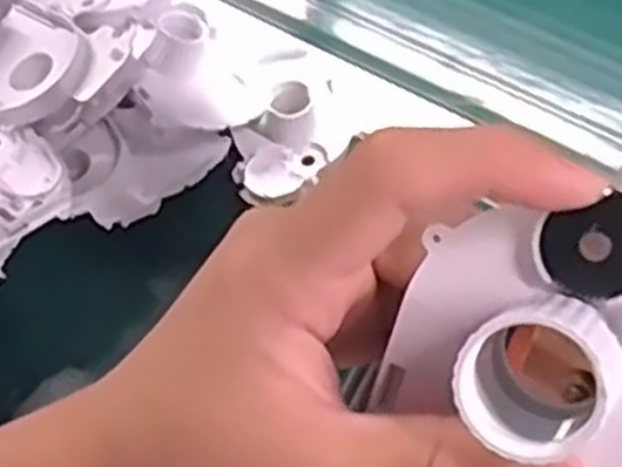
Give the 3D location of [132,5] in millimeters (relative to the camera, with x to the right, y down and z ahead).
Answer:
(-95, -120, 478)

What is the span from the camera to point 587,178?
0.17 m

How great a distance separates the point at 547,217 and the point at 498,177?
0.02 meters

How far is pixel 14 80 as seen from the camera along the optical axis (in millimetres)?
441

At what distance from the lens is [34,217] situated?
41.8 cm

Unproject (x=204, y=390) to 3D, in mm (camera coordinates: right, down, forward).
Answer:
(-22, 33, 185)

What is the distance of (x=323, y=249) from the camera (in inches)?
6.77

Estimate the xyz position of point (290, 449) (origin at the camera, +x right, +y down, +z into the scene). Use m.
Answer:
(-0.004, 0.044, 0.180)

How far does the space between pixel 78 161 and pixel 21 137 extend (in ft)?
0.15

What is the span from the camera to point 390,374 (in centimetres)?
19.5

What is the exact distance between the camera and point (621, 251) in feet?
0.56

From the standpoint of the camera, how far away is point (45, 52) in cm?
44.5

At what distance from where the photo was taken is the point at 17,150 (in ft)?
1.38

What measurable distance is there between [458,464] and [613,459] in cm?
3.2

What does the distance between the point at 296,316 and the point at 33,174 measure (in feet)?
0.90

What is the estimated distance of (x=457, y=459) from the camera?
173 mm
